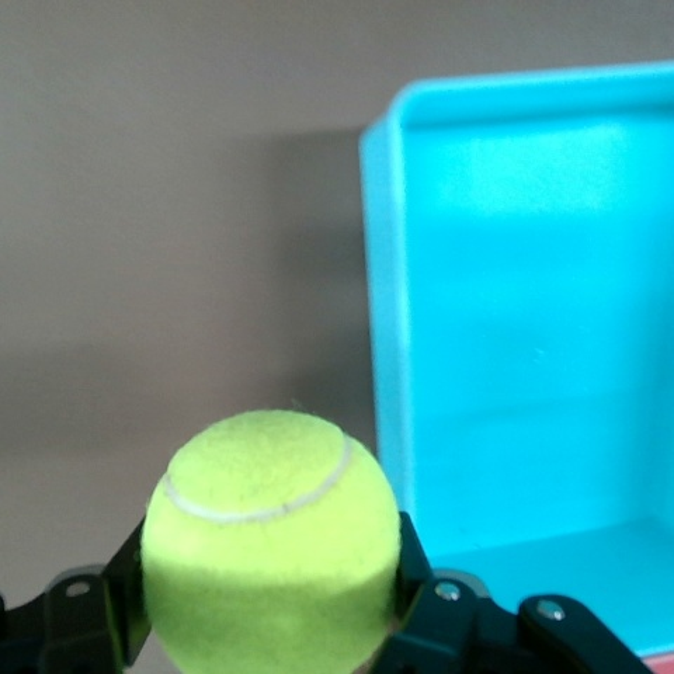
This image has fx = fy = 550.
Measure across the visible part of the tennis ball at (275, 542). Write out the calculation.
Real size ≈ 6.1 cm
Edge pixels: (142, 542), (399, 542)
Size in pixels = 399 − 142 = 257 px
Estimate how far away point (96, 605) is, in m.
0.11
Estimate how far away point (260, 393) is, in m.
0.35
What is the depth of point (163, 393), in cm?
34.4
